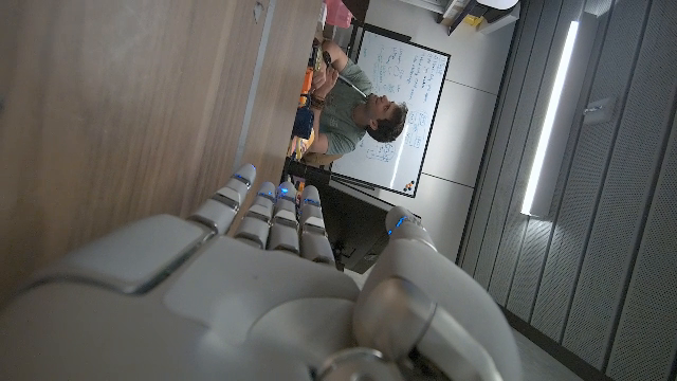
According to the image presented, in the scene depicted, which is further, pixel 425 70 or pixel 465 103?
pixel 465 103

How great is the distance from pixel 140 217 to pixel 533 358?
179.7 centimetres

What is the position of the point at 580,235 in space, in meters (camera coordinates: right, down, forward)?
(1.414, 0.208, 1.347)

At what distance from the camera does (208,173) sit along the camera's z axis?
0.21 m

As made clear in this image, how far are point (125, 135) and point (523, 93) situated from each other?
2.75 metres

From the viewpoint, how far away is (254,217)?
0.407ft

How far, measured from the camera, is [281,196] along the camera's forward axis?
0.17m

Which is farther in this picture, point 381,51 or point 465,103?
point 465,103

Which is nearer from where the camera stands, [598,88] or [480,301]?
[480,301]

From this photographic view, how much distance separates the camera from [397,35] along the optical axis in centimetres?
204.2

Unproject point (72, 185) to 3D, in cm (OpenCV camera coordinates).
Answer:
(-11.6, -0.4, 10.4)

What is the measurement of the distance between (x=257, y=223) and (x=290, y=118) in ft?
1.30

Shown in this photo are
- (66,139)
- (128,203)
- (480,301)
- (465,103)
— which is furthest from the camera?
(465,103)

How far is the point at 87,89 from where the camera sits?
101 mm

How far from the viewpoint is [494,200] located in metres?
2.08

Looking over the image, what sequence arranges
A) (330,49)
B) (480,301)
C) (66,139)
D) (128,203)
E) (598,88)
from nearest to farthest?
(480,301)
(66,139)
(128,203)
(330,49)
(598,88)

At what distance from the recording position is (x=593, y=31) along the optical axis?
1.54 m

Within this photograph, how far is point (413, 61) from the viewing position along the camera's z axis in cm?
204.2

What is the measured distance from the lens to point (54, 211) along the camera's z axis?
100 mm

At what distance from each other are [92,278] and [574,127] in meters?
2.23

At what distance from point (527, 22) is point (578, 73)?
1073 mm

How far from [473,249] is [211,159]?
246.7 centimetres

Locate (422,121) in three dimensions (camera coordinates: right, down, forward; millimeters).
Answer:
(780, -610, 2062)
